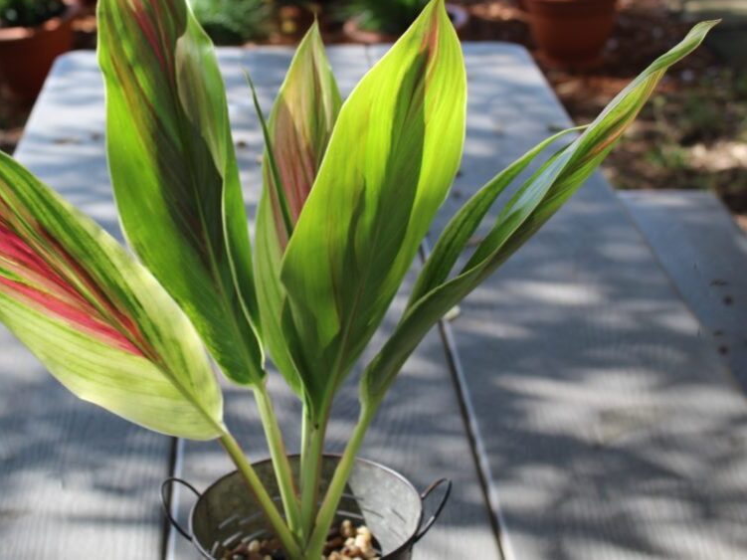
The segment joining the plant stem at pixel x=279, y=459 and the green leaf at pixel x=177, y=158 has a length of 0.21 m.
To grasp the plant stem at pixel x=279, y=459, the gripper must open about 0.01 m.
